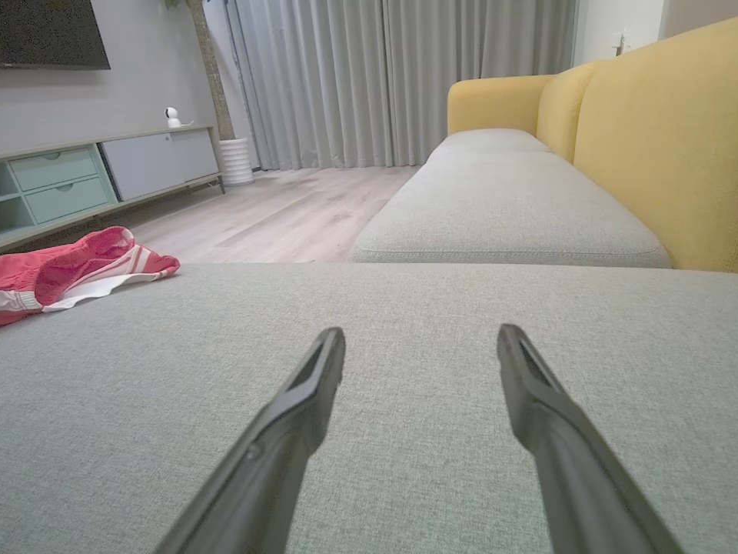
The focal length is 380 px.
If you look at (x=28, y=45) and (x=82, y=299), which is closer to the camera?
(x=82, y=299)

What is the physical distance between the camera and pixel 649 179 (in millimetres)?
709

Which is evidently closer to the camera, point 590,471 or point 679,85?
point 590,471

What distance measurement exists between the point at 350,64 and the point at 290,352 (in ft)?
12.775

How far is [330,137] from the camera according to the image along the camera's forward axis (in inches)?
155.99

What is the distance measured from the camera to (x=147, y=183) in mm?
2504

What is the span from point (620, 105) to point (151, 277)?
1098 mm

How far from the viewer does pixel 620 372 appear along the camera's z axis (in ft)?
0.788

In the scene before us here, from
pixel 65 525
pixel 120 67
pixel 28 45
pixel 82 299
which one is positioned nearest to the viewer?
pixel 65 525

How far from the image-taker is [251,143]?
4191 mm

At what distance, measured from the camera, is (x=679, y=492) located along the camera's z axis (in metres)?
0.162

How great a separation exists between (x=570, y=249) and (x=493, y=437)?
464 mm

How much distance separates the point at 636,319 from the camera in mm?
297

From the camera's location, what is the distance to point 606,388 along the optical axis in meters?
0.228

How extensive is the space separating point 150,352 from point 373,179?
303.8 centimetres

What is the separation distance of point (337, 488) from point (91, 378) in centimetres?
23.9

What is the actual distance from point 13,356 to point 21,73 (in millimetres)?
2573

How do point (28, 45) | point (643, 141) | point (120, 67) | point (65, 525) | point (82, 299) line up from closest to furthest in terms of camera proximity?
point (65, 525), point (82, 299), point (643, 141), point (28, 45), point (120, 67)

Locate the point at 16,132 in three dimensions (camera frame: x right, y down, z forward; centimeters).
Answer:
(-181.2, -74.1, 214.3)

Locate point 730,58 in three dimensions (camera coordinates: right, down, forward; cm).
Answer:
(51.7, -31.8, 48.8)

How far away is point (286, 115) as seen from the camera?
13.166 feet

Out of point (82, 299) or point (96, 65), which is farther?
point (96, 65)

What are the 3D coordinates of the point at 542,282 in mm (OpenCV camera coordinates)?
(186, 5, 389)
